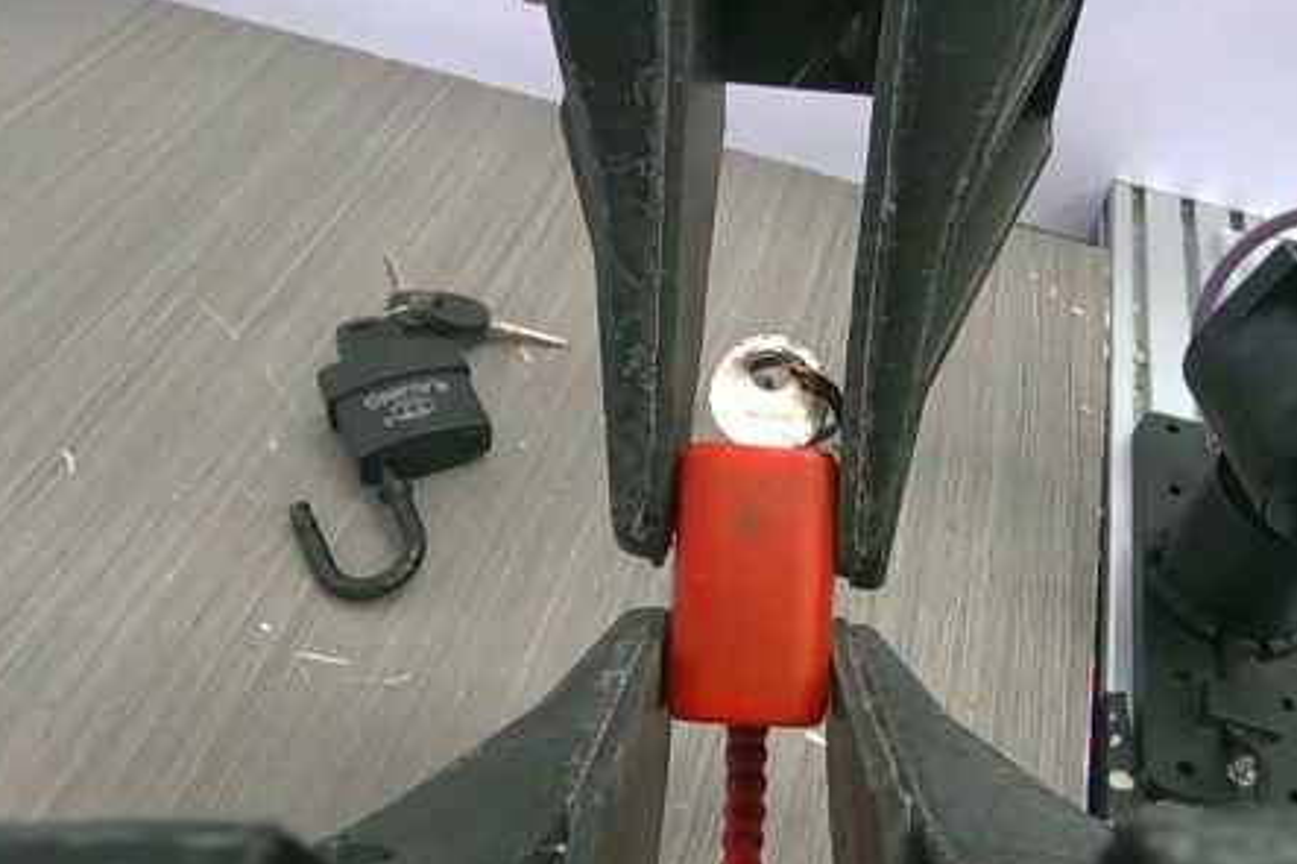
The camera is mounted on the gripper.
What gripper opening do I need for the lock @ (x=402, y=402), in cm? Around 5.7 cm, I'd say.
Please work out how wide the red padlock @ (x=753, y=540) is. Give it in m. It measures about 0.017 m.
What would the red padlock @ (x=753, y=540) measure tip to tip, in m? Around 0.031 m long.
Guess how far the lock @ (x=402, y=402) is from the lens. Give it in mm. 439 mm.
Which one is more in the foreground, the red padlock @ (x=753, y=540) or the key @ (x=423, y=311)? Closer: the red padlock
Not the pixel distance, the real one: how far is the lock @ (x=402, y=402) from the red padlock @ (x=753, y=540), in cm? They're about 34.4 cm apart.
